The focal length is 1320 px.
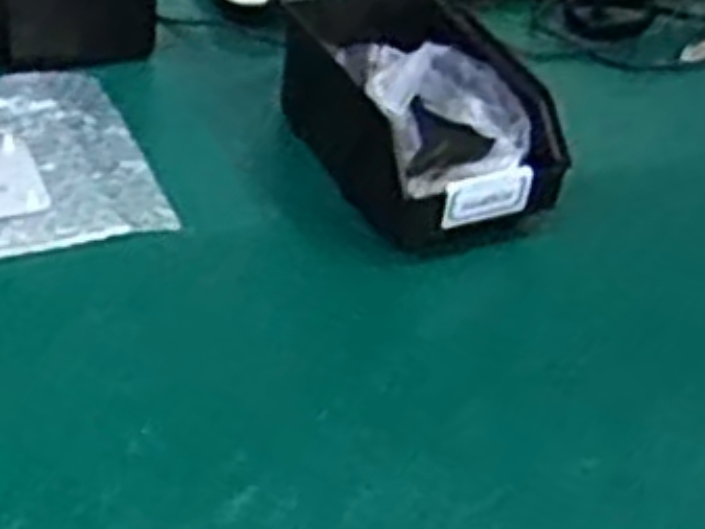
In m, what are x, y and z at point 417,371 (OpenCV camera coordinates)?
(0.031, 0.051, 0.645)

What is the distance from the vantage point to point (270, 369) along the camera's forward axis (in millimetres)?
642

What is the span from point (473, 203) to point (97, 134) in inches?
8.88

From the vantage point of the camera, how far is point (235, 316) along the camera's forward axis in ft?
2.169

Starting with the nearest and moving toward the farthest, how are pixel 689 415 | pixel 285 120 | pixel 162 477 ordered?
pixel 162 477 → pixel 689 415 → pixel 285 120

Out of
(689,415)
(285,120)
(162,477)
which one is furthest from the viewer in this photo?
(285,120)

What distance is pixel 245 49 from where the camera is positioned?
84.9 centimetres

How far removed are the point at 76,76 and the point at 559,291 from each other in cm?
32.2

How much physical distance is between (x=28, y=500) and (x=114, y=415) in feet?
0.199

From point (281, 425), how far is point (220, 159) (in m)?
0.203

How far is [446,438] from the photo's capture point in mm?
622

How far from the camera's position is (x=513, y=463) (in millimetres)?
617

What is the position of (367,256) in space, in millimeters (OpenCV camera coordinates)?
(8, -5, 717)

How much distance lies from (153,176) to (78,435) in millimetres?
200

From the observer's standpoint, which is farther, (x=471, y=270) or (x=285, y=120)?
(x=285, y=120)

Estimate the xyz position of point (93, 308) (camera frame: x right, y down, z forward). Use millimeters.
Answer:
(-129, 22, 654)

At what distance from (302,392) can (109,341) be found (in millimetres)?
96

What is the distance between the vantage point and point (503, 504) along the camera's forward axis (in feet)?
1.966

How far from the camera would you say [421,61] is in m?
0.756

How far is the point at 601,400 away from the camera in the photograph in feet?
2.135

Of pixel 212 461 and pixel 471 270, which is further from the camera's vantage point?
pixel 471 270

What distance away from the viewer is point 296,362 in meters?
0.641

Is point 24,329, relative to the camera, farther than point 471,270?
No
